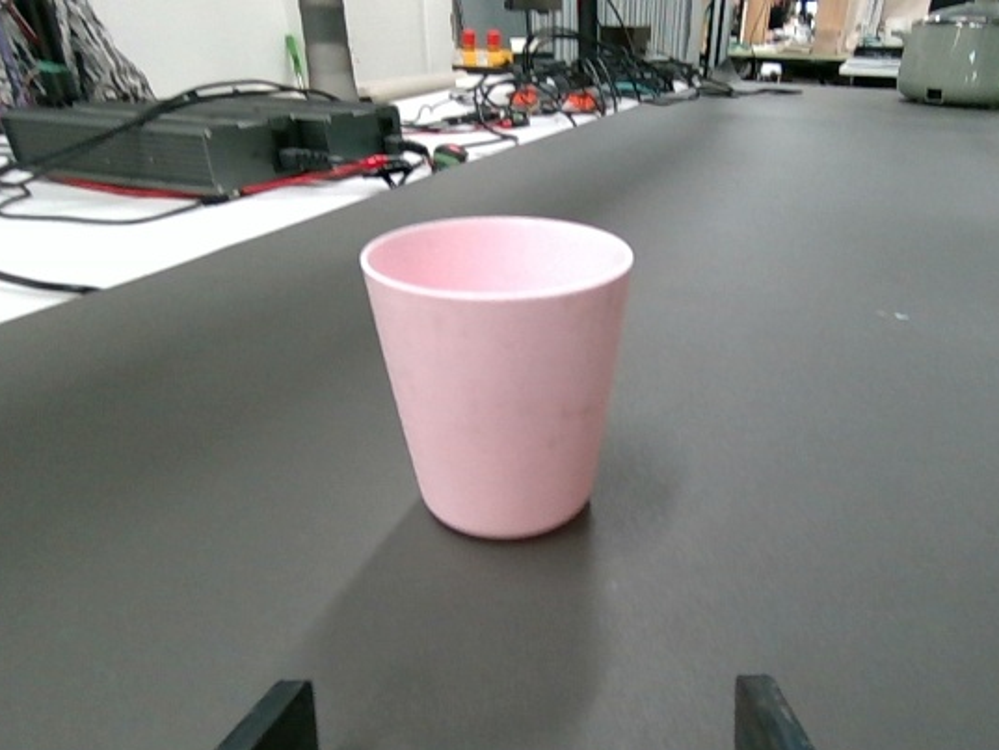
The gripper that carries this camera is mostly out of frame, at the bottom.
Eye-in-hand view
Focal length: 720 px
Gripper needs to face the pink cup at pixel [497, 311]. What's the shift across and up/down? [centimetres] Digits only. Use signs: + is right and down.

[-0.9, -9.6]

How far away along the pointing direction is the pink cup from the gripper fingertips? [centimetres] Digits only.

2.0

